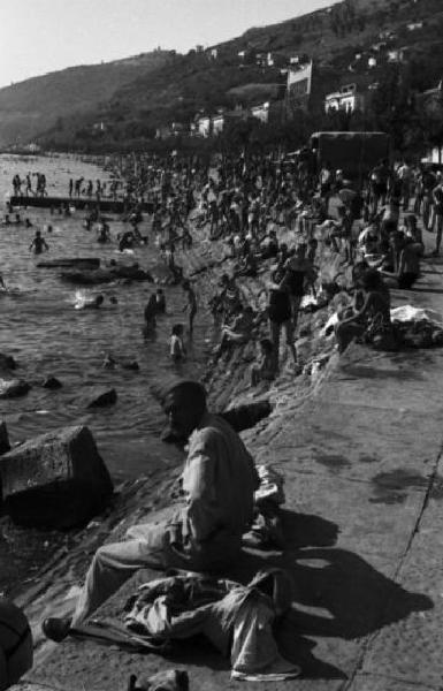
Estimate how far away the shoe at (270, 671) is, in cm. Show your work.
Edges: (232, 678), (298, 666)
Actual size parallel to the image plane ≈ 33.0 cm
Size in the image = √((298 − 232)² + (678 − 666)²) = 67 px
Focal length ≈ 890 px
Distance = focal length × actual size ÷ size in the image = 890 × 33.0 ÷ 67 = 438.4 cm
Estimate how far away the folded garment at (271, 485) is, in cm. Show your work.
Edges: (261, 464), (261, 504)
Actual size parallel to the image plane ≈ 28.1 cm
Size in the image = 504 − 464 = 40 px
Distance = focal length × actual size ÷ size in the image = 890 × 28.1 ÷ 40 = 625.2 cm
